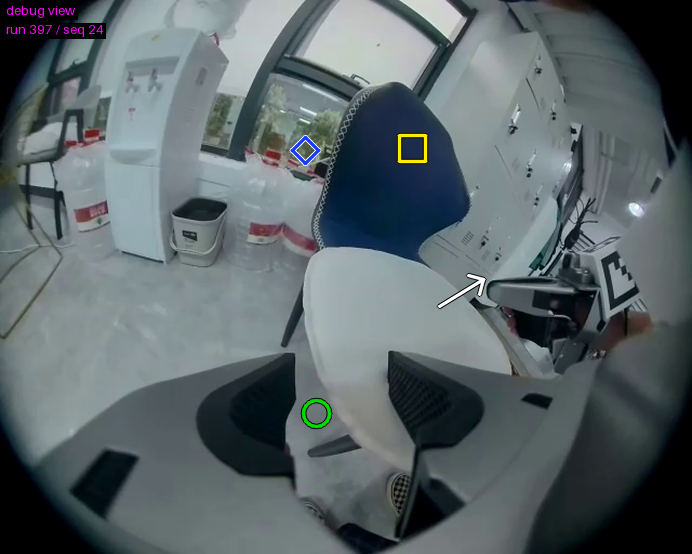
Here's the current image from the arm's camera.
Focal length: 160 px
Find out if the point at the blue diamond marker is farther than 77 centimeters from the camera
Yes

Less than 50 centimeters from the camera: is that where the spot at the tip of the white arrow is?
No

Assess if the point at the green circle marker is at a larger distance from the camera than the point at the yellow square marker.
Yes

